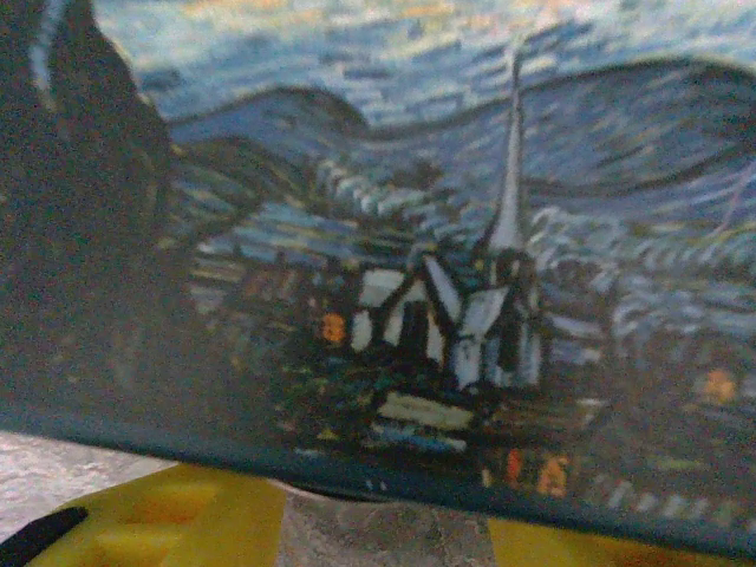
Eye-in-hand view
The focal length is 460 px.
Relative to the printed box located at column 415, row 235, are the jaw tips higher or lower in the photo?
lower
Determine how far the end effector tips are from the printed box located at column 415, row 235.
6.4 centimeters
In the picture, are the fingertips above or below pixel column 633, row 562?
above
